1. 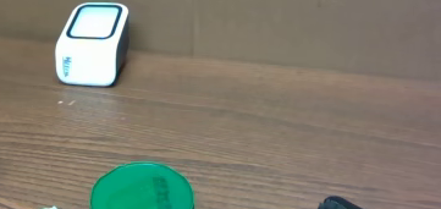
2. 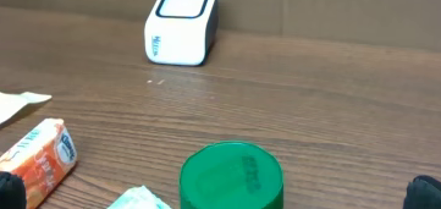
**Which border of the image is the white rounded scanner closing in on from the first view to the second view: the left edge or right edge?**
right edge

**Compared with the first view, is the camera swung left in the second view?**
yes

